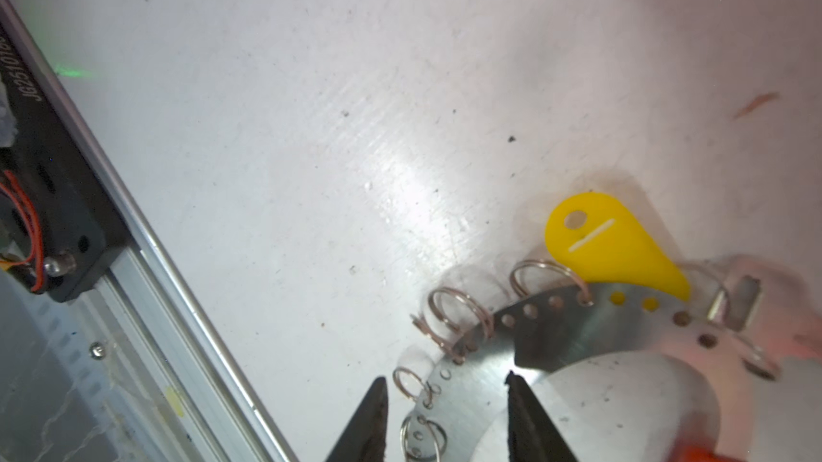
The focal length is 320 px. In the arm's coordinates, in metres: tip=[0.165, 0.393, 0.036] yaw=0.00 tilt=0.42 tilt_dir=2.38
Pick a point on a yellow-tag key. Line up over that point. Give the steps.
Yellow-tag key: pixel (798, 322)
Where the gripper would land: (457, 350)
Offset right in the picture ~ 0.094 m
Offset up in the picture ~ 0.023 m
Picture right, in the arm's axes = (cos(yaw), sin(yaw)) = (cos(0.00), sin(0.00)) = (1.000, 0.000)
Picture up, in the arm's axes = (-sin(yaw), cos(yaw)) = (0.000, 1.000)
Move = offset right * picture right + offset up * picture up = 0.094 * (1.000, 0.000) + 0.023 * (0.000, 1.000) = (0.094, 0.023) m
New position = tip + move = (0.165, 0.393) + (0.094, 0.023) = (0.259, 0.416) m
Length of the move = sqrt(0.094**2 + 0.023**2) = 0.097 m
Lined up before moving (within 0.02 m)? 0.097 >= 0.02, so no
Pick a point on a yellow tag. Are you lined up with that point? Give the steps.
Yellow tag: pixel (613, 248)
Where the gripper would land: (457, 350)
Offset right in the picture ~ 0.046 m
Offset up in the picture ~ 0.041 m
Picture right, in the arm's axes = (cos(yaw), sin(yaw)) = (cos(0.00), sin(0.00)) = (1.000, 0.000)
Picture up, in the arm's axes = (-sin(yaw), cos(yaw)) = (0.000, 1.000)
Move = offset right * picture right + offset up * picture up = 0.046 * (1.000, 0.000) + 0.041 * (0.000, 1.000) = (0.046, 0.041) m
New position = tip + move = (0.165, 0.393) + (0.046, 0.041) = (0.211, 0.434) m
Length of the move = sqrt(0.046**2 + 0.041**2) = 0.062 m
Lined up (within 0.02 m)? 0.062 >= 0.02, so no
